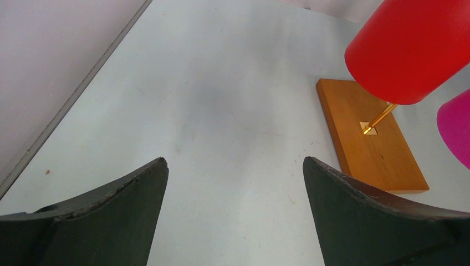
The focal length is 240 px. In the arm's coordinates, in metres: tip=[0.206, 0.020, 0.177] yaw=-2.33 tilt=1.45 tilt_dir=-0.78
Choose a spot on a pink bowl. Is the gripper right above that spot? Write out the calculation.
Pink bowl: at (454, 110)
Going straight down, the gripper lands at: (215, 222)
Offset right in the picture ≈ 0.175 m
Offset up in the picture ≈ 0.049 m
Picture right, in the arm's axes = (cos(yaw), sin(yaw)) = (cos(-2.33), sin(-2.33)) = (-0.688, -0.725)
Picture up, in the arm's axes = (-sin(yaw), cos(yaw)) = (0.725, -0.688)
Move = offset right × picture right + offset up × picture up = 0.175 × (-0.688, -0.725) + 0.049 × (0.725, -0.688) = (-0.085, -0.161) m
Goal = tip + move = (0.206, 0.020) + (-0.085, -0.161) = (0.121, -0.141) m
Length of the move = √((-0.085)² + (-0.161)²) = 0.182 m
Lined up (within 0.02 m)? 0.182 ≥ 0.02, so no
